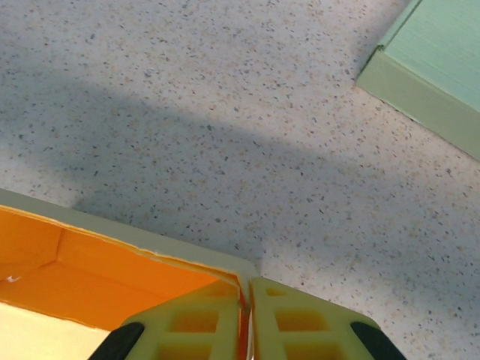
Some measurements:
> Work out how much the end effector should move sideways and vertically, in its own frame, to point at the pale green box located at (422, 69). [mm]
122 to the right; 54 up
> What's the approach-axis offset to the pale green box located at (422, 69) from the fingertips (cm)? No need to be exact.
14
